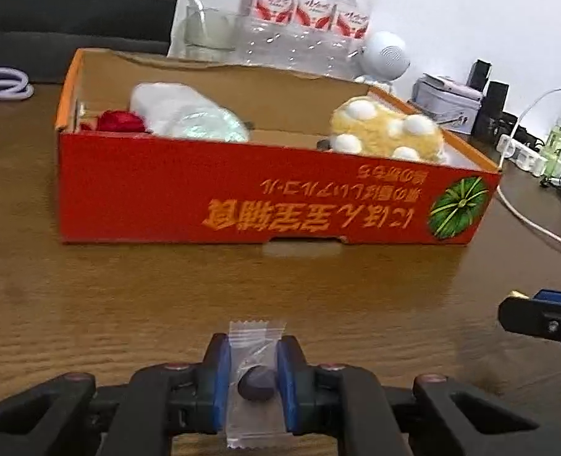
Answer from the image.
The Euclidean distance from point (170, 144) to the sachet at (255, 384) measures 0.15m.
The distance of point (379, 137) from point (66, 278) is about 0.26m.
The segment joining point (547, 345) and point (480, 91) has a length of 0.60m.
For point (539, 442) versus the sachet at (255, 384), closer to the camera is point (539, 442).
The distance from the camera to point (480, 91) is 0.75m.
